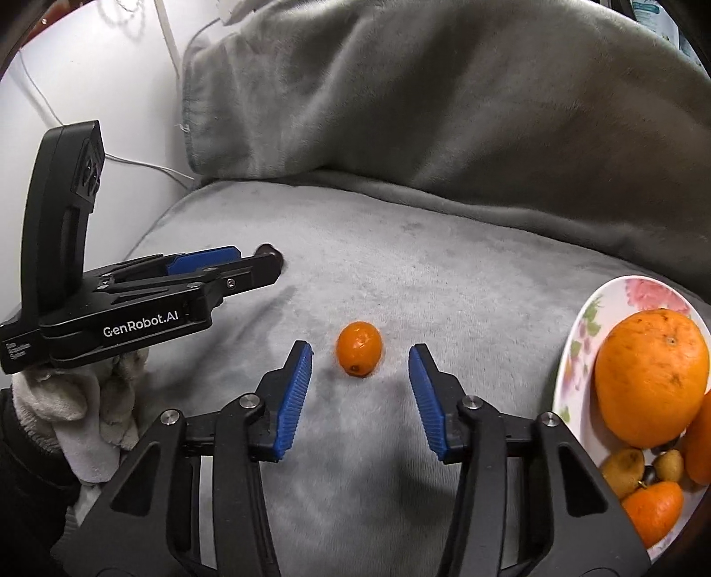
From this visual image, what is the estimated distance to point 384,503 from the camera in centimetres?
9.3

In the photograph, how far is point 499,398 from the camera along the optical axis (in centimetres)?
11.5

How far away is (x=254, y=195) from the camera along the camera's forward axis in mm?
283

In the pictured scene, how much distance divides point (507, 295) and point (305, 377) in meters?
0.127

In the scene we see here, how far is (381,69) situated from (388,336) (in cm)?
17.9

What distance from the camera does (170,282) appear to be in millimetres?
105

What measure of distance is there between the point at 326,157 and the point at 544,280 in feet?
0.699

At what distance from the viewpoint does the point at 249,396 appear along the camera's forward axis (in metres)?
0.078

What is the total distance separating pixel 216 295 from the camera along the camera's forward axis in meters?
0.127

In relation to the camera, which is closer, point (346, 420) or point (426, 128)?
point (346, 420)

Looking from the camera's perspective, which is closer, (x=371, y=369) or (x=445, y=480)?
(x=445, y=480)

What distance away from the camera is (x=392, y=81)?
0.508 feet

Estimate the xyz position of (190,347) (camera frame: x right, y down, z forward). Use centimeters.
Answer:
(-12.0, 4.9, 16.7)

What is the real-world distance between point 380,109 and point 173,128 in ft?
1.018

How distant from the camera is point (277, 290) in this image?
18.8 centimetres

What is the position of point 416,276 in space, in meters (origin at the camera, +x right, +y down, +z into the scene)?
(0.038, -0.002, 0.175)

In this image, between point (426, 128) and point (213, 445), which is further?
point (426, 128)

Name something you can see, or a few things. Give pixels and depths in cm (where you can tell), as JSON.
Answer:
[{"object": "kumquat", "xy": [359, 349], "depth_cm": 13.1}, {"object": "plate", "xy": [578, 355], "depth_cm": 9.5}, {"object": "smaller orange fruit", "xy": [653, 511]}]
